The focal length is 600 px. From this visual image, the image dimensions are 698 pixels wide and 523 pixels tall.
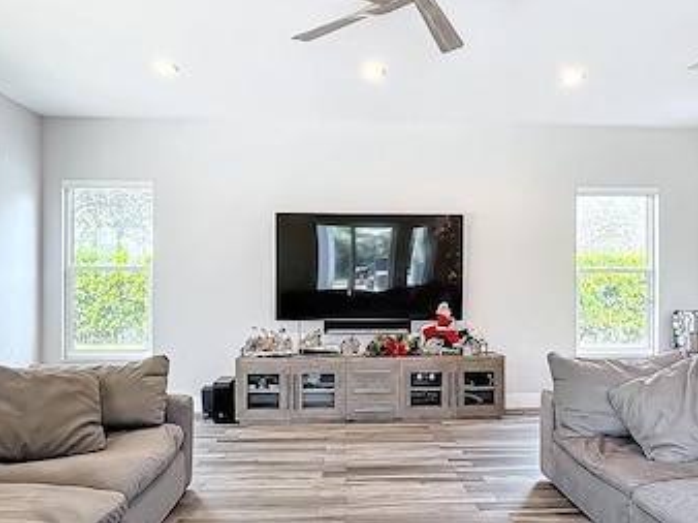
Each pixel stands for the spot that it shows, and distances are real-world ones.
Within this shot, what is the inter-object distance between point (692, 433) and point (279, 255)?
12.6 ft

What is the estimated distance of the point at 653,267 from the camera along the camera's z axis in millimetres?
5838

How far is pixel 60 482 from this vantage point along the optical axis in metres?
2.29

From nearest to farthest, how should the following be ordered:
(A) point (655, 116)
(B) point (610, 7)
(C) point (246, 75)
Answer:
(B) point (610, 7) < (C) point (246, 75) < (A) point (655, 116)

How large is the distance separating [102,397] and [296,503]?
1113mm

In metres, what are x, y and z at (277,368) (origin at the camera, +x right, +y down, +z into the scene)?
(-0.60, 0.93, 5.16)

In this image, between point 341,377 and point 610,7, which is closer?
point 610,7

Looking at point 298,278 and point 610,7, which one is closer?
point 610,7

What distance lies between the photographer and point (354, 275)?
5612 mm

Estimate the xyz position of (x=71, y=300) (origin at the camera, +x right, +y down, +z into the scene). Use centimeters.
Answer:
(-257, 38, 572)

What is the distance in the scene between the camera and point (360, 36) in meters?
3.68

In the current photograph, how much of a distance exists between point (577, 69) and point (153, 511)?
12.4 ft

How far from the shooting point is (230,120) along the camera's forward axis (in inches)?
225

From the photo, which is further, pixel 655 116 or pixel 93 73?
pixel 655 116

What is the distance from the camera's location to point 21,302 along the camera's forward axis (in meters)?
5.28

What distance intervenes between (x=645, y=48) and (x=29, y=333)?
5.32 m

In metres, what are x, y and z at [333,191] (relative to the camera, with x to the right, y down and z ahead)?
(-0.13, -0.65, 5.75)

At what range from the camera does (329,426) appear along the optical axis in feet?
16.2

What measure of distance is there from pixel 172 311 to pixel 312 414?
1669 millimetres

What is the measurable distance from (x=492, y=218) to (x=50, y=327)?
167 inches

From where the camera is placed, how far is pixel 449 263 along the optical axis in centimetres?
563

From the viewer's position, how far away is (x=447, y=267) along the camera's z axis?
222 inches

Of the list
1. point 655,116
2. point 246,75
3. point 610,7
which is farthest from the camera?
point 655,116
